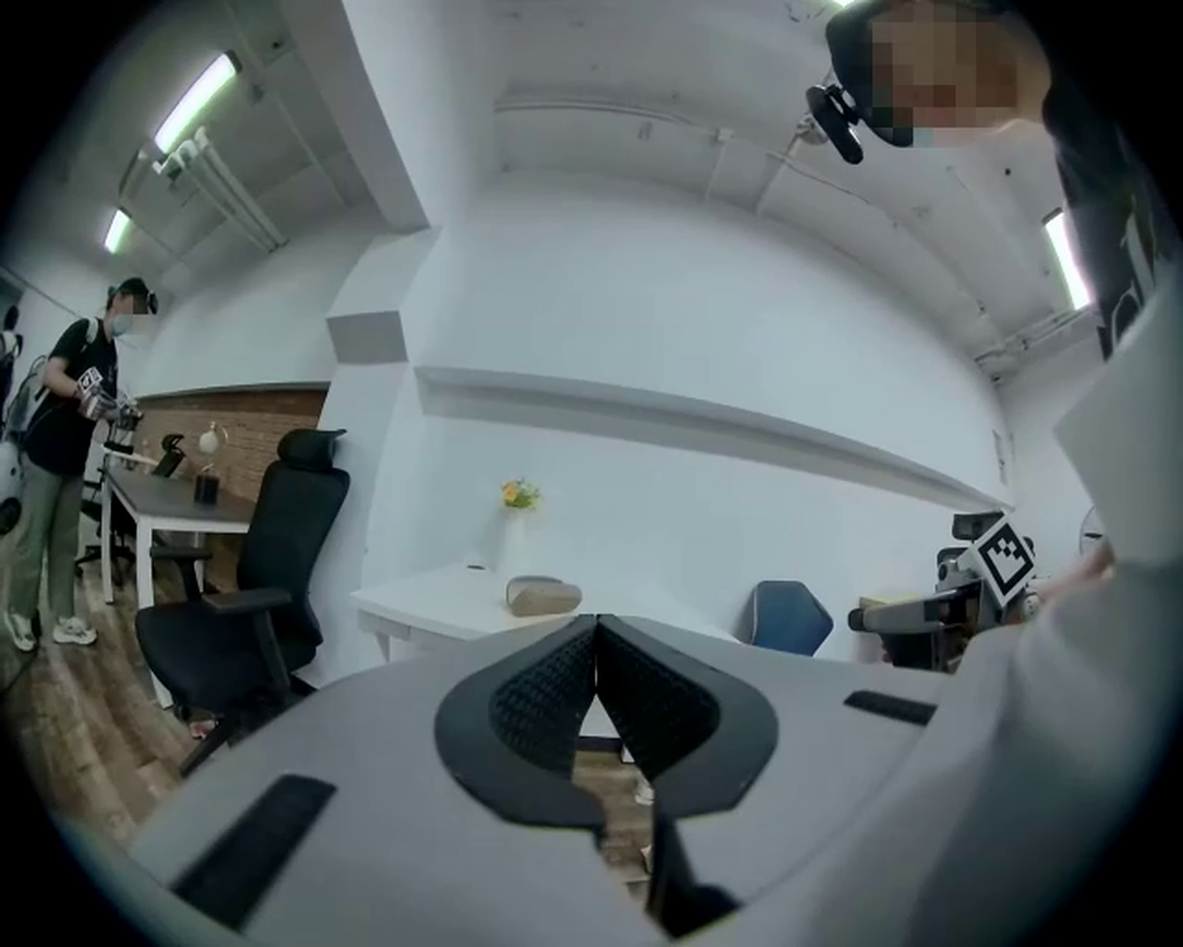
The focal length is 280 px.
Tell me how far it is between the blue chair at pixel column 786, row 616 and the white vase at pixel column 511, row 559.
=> 114.0 centimeters
